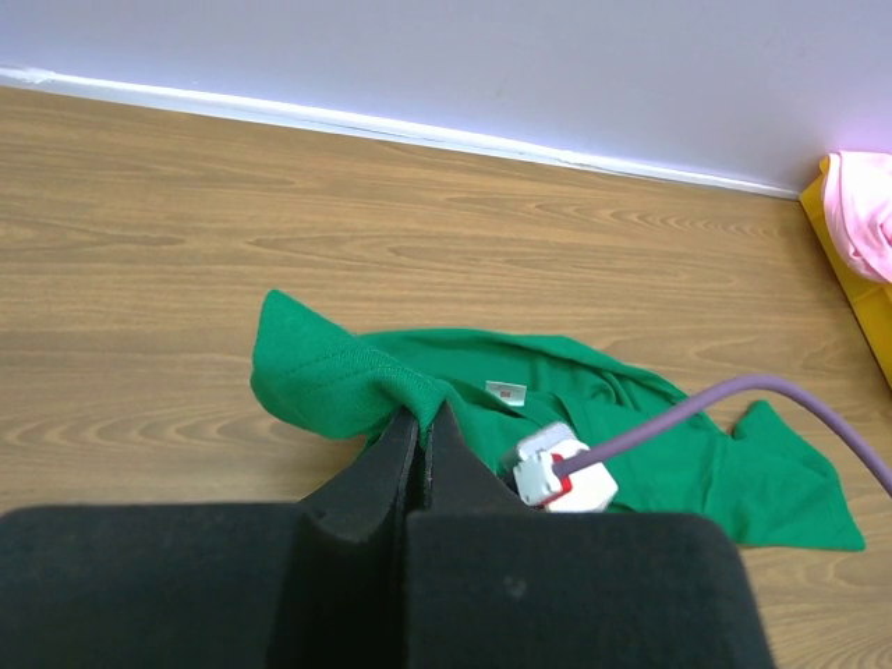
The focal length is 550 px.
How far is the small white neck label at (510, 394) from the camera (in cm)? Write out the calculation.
True size ≈ 2.9 cm
Edge pixels: (490, 392), (524, 396)
Size in the image = √((524 - 490)² + (396 - 392)²) = 34 px
Distance = focal length × true size / size in the image = 550 × 2.9 / 34 = 46.9 cm
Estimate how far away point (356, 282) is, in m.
0.477
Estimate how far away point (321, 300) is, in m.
0.460
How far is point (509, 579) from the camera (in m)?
0.031
